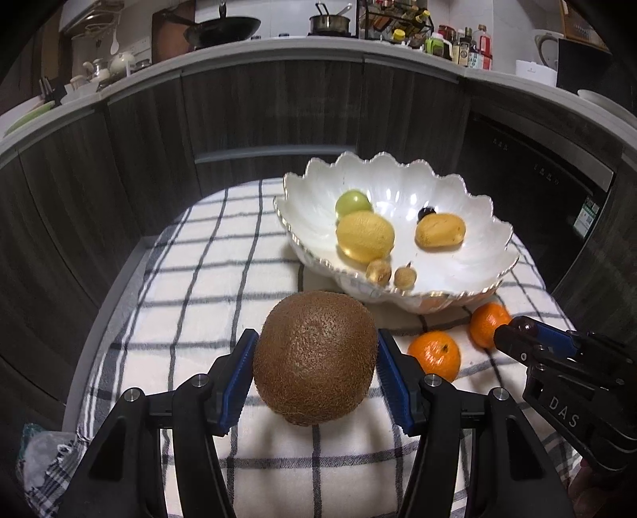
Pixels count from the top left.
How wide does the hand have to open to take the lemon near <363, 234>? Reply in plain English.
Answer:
Just about 5.8cm.
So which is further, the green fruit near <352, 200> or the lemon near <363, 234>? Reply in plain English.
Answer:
The green fruit, by depth.
